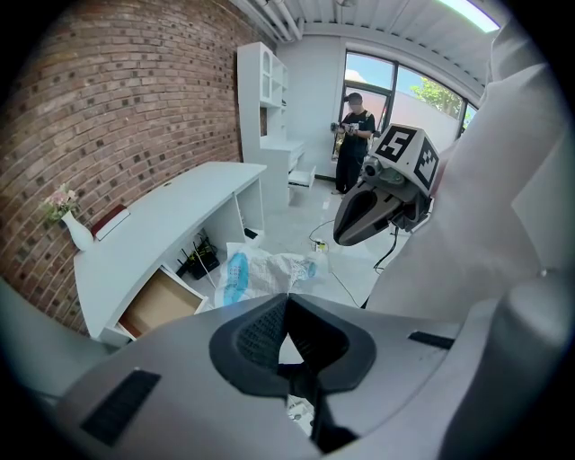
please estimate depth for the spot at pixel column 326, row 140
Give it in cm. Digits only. 270.5
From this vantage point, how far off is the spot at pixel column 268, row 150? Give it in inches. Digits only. 65.7
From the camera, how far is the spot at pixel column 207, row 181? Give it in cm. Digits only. 85.5
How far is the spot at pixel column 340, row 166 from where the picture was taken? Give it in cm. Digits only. 237.0
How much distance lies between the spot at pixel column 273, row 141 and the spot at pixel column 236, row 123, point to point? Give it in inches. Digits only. 29.8
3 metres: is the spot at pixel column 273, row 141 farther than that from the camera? No
